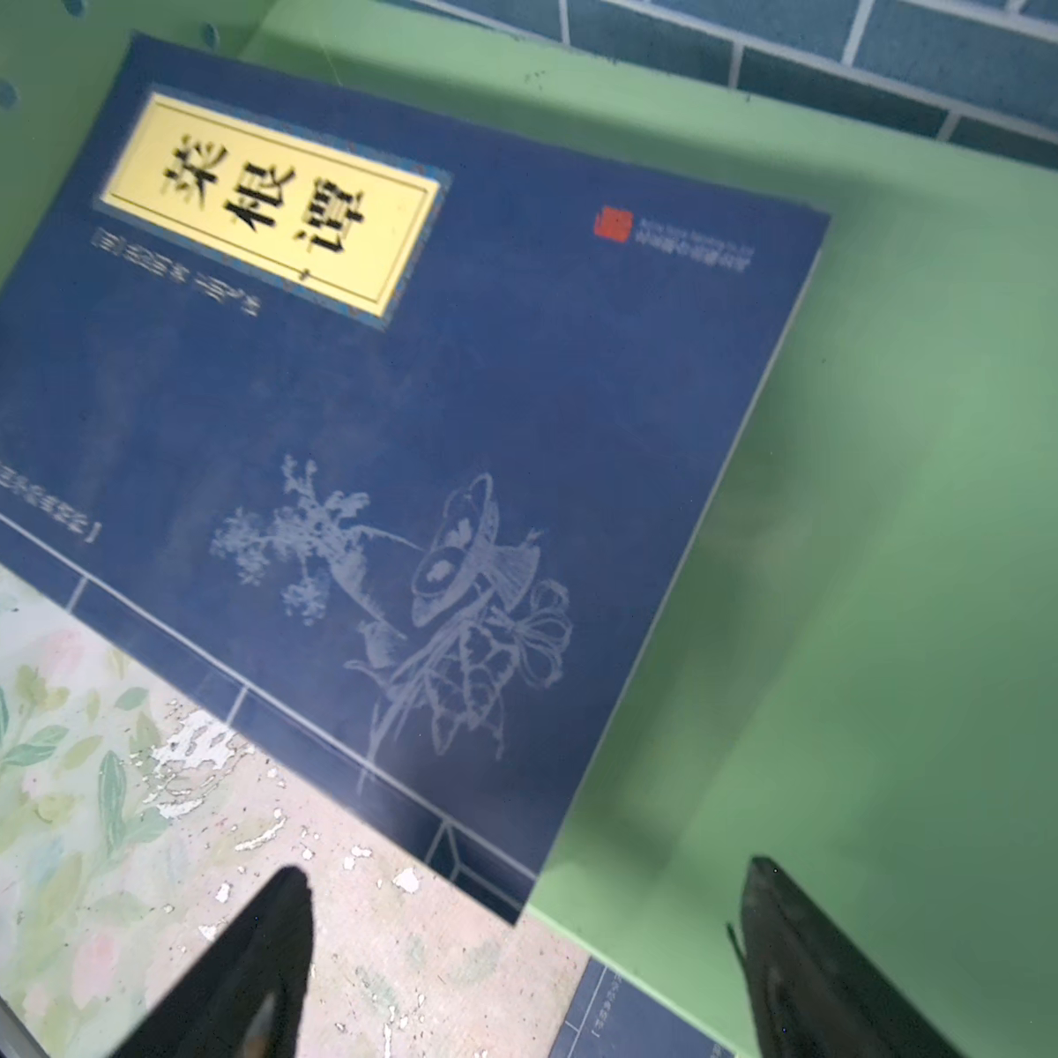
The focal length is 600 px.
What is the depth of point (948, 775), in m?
0.118
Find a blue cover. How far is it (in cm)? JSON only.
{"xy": [375, 519], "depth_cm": 11.6}
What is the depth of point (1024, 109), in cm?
30.7
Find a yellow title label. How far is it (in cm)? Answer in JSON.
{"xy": [310, 211], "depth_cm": 13.7}
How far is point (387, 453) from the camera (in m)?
0.118
